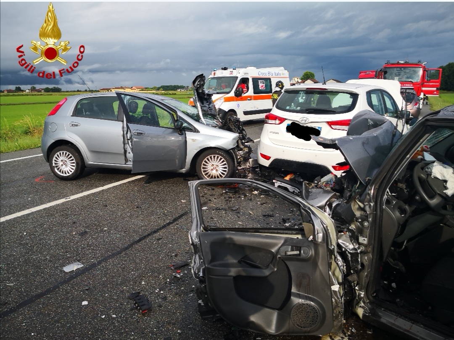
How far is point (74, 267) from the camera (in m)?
3.773
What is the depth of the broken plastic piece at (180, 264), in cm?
372.5
